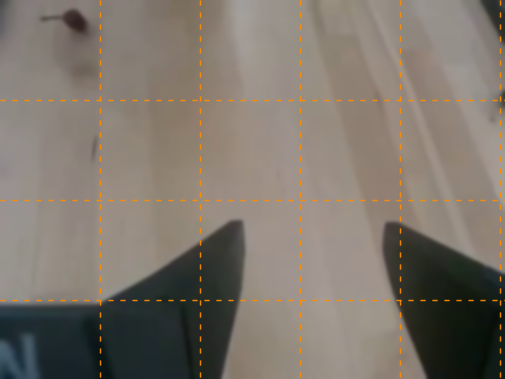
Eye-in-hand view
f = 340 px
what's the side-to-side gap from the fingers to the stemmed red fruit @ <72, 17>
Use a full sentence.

Relative to the jaws, the side-to-side position of the stemmed red fruit @ <72, 17> is 22.0 centimeters to the left.

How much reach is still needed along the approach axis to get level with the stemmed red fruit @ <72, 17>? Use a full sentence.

The approach-axis offset between the TCP and the stemmed red fruit @ <72, 17> is 29.0 centimeters.

